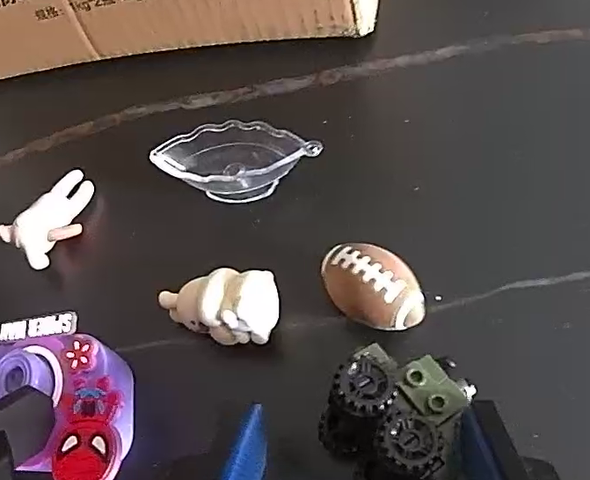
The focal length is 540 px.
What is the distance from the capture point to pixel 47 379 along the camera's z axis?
141 mm

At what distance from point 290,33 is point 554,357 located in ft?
0.536

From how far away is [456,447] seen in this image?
4.58 inches

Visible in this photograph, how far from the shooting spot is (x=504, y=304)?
0.145 metres

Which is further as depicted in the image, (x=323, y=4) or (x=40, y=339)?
(x=323, y=4)

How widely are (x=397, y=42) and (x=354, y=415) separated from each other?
161 millimetres

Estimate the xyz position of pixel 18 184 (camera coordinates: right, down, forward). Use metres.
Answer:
(-0.124, -0.026, 0.219)

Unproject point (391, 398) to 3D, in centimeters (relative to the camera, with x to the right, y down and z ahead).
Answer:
(2.0, 3.4, 11.1)

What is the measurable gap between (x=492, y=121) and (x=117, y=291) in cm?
14.4

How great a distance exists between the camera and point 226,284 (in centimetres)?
14.7

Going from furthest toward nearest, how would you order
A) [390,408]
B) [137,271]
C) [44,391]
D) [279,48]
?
1. [279,48]
2. [137,271]
3. [44,391]
4. [390,408]

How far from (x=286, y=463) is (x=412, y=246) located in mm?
74

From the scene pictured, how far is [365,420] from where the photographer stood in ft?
0.362

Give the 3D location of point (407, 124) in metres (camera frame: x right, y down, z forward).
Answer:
(0.040, -0.042, 0.188)

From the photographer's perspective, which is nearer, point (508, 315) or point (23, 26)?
point (508, 315)

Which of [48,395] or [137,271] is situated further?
[137,271]

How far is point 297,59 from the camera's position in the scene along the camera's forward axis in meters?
0.220

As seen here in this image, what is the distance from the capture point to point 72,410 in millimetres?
136

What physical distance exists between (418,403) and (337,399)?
18 millimetres

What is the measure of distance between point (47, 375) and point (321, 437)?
0.080 meters

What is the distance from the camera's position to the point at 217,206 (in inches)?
7.31

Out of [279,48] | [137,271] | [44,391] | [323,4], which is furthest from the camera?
[279,48]

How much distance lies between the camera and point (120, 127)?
221 millimetres
